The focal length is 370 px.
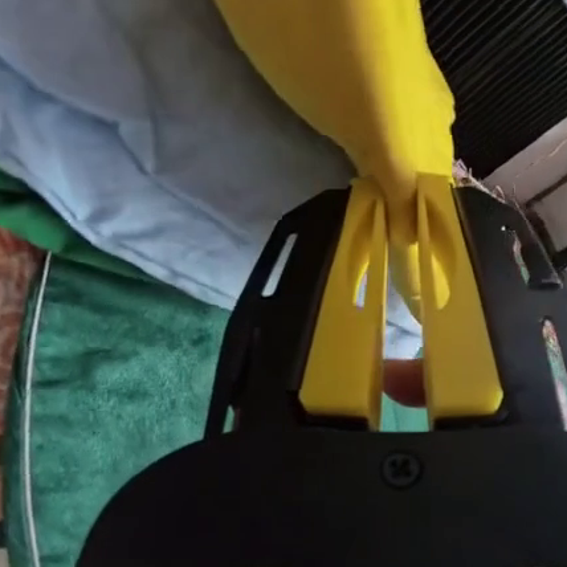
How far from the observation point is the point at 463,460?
0.163ft

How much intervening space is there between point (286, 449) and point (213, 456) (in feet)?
0.041

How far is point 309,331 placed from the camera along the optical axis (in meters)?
0.080

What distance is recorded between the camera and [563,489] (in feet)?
0.135

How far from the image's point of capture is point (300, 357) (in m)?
0.077

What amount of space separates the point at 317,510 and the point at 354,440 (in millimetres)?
12

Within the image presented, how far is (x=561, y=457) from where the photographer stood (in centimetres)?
4.4

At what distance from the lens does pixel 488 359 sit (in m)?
0.064

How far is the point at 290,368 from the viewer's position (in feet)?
0.249

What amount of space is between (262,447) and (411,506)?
2.4 cm

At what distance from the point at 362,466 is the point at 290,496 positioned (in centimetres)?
1.2

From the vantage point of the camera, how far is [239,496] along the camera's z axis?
0.056 meters

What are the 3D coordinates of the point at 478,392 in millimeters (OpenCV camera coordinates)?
(33, 21, 62)

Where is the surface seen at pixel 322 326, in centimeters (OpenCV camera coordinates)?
(0.8, 0.9, 8.0)

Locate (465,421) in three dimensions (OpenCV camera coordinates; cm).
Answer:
(3.0, 2.7, 6.1)

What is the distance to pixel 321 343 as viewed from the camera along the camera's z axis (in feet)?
0.254
